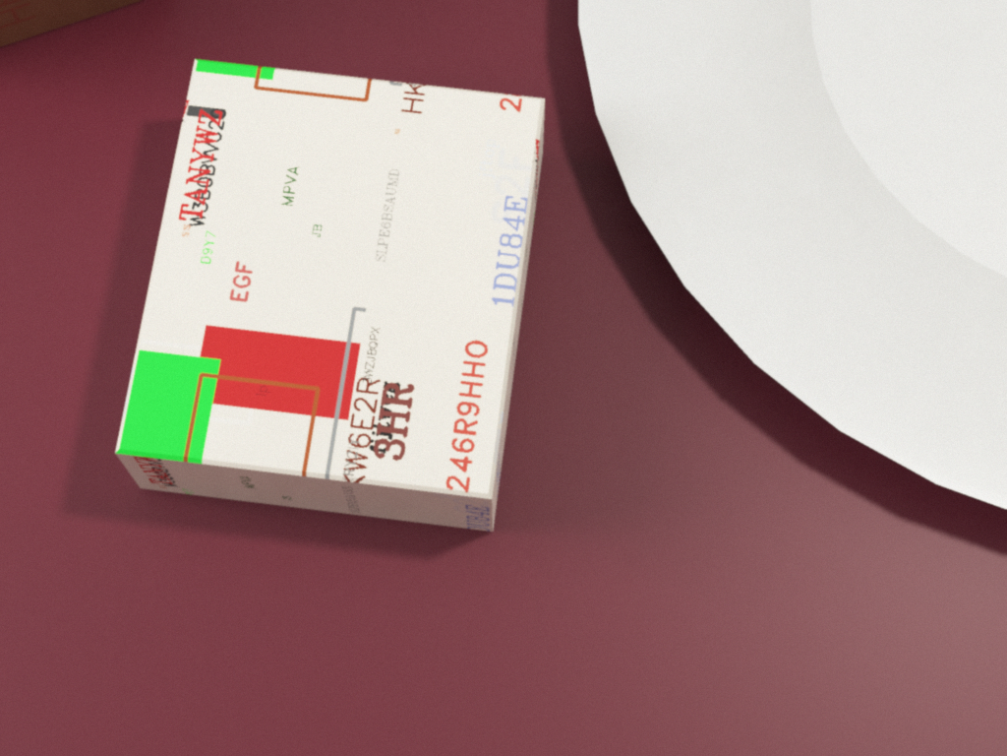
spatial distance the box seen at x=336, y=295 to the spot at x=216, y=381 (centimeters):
3.0
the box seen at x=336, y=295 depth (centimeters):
37.6
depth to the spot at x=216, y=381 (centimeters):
37.0
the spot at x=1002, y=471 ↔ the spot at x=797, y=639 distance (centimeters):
5.5
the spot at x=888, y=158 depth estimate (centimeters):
41.2
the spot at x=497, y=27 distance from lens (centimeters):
42.7
